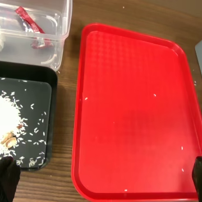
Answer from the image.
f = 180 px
Input: lateral/vertical alignment correction for the red wrapper near <30, 22>
Output: Left 16.5 centimetres and up 5.3 centimetres.
Input: Which way should the end effector shift to line up with the flat red tray near <139, 107>, left or right?
Output: Right.
Input: How far forward must the end effector still travel before its fingertips draw level with the red wrapper near <30, 22>?
Output: Around 35.6 centimetres.
